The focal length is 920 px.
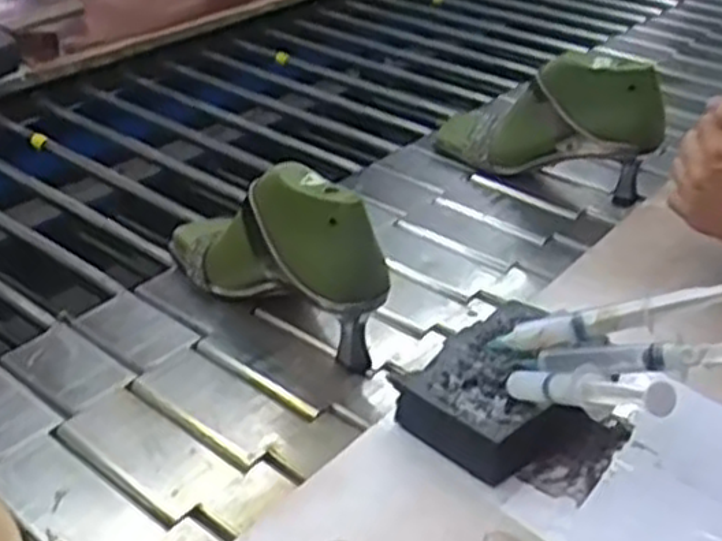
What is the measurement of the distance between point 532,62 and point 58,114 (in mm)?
644

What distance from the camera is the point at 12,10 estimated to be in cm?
123.0

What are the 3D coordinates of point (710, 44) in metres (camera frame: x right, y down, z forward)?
(0.511, -0.331, 1.354)

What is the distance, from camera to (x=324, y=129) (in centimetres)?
106.5

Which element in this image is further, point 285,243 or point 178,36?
point 178,36

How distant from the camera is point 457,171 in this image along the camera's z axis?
97.6 cm

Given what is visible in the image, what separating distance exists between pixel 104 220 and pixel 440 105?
0.462 metres

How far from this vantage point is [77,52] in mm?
1121

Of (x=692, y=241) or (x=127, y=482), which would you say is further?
(x=692, y=241)

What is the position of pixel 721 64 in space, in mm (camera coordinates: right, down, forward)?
(499, -285, 1281)

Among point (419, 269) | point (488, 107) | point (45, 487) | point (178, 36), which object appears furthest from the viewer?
point (178, 36)

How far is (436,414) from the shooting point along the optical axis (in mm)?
527

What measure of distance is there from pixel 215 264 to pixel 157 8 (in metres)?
0.793

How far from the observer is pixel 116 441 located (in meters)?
0.617

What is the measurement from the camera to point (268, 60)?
4.177 feet

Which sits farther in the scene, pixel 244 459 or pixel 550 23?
pixel 550 23

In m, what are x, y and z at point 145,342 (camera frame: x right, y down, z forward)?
(-0.168, 0.056, 0.711)

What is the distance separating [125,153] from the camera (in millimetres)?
1005

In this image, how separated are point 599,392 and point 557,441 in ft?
0.357

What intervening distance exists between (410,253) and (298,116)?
31.8 centimetres

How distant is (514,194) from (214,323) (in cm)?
36.2

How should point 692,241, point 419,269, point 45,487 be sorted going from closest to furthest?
point 45,487
point 692,241
point 419,269

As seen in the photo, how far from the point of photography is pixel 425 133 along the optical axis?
41.80 inches
